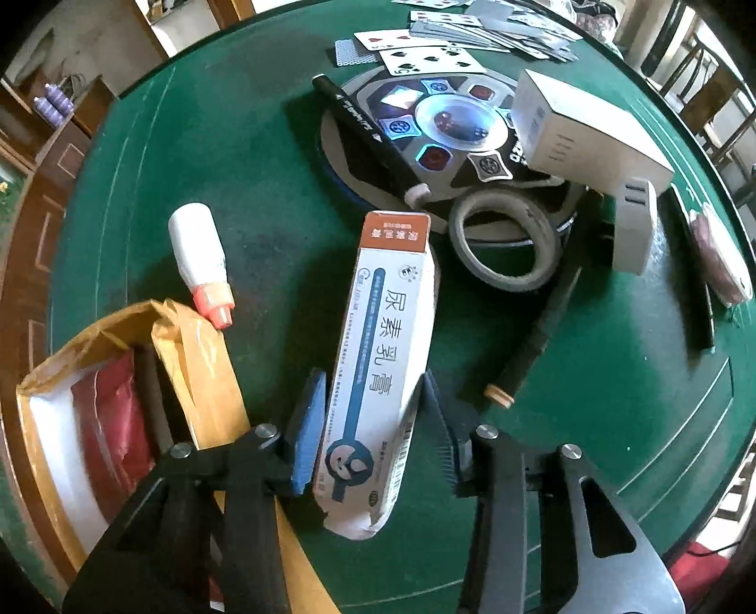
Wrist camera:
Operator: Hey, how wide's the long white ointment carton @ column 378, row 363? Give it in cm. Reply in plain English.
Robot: The span of the long white ointment carton @ column 378, row 363 from edge to edge is 3.4cm.
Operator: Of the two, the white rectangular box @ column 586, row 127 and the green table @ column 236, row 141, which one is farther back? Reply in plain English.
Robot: Of the white rectangular box @ column 586, row 127 and the green table @ column 236, row 141, the one farther from the camera is the green table.
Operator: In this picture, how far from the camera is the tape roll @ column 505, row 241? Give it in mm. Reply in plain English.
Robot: The camera is separated from the tape roll @ column 505, row 241 by 140mm.
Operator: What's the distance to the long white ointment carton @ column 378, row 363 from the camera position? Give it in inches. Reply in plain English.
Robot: Relative to the camera, the long white ointment carton @ column 378, row 363 sits at a depth of 4.2in.
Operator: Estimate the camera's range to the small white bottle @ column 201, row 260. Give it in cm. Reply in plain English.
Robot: From the viewpoint of this photo, the small white bottle @ column 201, row 260 is 12.5cm away.
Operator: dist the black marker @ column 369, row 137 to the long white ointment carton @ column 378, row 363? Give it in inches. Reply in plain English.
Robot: The distance separating the black marker @ column 369, row 137 and the long white ointment carton @ column 378, row 363 is roughly 4.8in.
